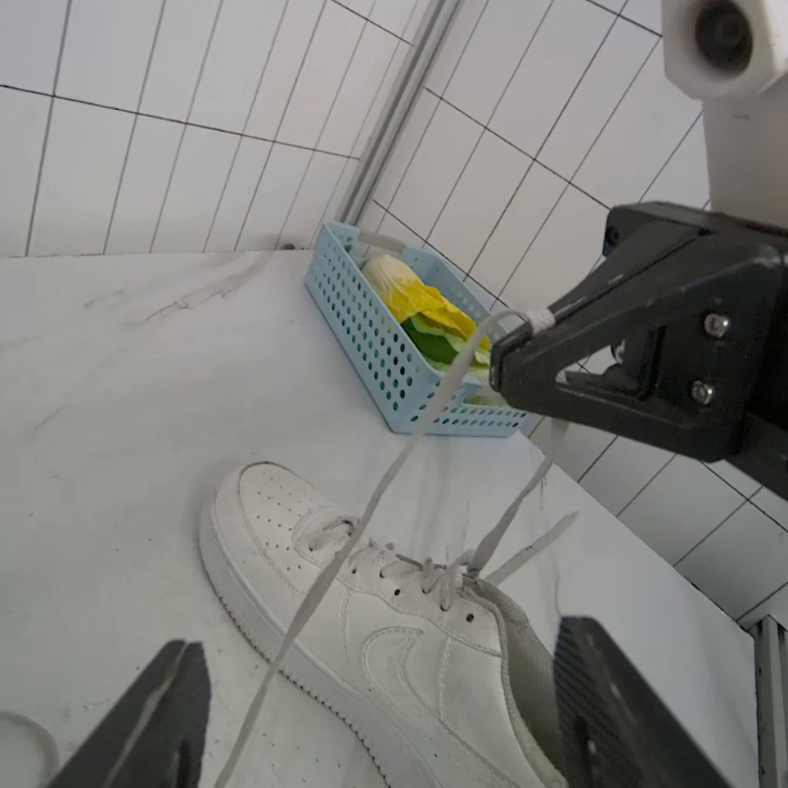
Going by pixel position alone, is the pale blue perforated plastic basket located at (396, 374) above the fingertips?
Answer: Yes
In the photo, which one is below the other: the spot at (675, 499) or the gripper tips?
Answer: The gripper tips
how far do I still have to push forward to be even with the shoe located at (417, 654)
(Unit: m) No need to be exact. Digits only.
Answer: 0.11
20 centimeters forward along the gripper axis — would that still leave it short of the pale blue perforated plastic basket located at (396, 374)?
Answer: Yes
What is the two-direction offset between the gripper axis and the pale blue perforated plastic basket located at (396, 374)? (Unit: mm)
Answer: 46 to the right, 177 down
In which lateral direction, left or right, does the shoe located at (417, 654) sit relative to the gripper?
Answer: right
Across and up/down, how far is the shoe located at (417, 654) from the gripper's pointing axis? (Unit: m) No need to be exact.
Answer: 0.03 to the right, 0.16 down
